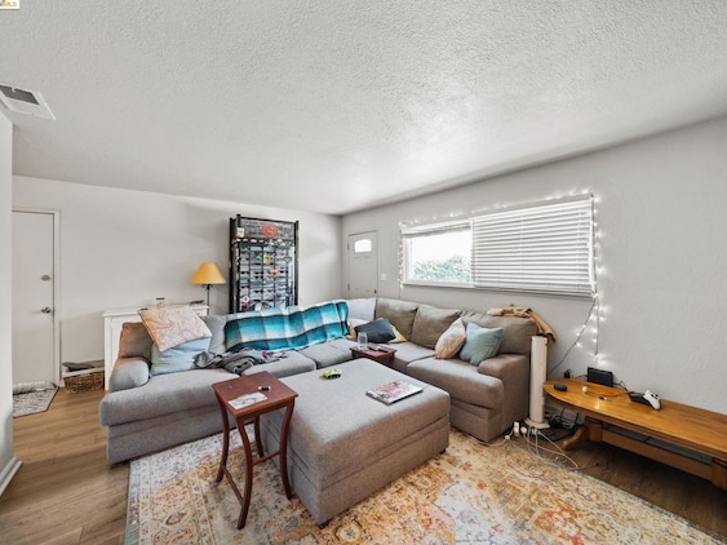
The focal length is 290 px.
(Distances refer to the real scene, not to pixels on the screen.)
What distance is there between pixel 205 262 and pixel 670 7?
5.02m

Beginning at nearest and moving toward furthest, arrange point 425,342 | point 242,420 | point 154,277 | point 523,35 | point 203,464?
point 523,35, point 242,420, point 203,464, point 425,342, point 154,277

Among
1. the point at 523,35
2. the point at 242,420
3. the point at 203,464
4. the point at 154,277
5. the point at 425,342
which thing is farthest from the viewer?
the point at 154,277

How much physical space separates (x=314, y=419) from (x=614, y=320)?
8.27ft

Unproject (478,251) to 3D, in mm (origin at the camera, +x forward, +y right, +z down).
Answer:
(3421, 1385, -254)

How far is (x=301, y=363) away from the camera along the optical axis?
118 inches

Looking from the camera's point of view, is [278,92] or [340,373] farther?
[340,373]

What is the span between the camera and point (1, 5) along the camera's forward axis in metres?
1.25

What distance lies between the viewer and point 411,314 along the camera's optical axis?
3.89 metres

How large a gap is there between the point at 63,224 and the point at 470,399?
4962 millimetres

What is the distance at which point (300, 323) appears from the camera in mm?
3778

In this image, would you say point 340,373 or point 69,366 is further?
point 69,366

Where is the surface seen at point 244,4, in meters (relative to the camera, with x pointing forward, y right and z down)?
(1.18, -0.46, -1.05)

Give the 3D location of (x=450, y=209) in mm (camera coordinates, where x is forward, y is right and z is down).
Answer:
(3755, 1142, -815)

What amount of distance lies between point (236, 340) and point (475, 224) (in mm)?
3038

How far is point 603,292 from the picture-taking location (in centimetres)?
241

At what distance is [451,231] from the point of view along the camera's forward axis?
12.5 feet

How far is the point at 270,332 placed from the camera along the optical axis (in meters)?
3.51

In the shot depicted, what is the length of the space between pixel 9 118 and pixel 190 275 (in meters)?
2.54

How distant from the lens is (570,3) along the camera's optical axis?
1.10 meters

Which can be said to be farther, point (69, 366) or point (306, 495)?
point (69, 366)

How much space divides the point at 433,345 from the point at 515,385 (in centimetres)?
104

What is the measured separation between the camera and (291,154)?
2.73 meters
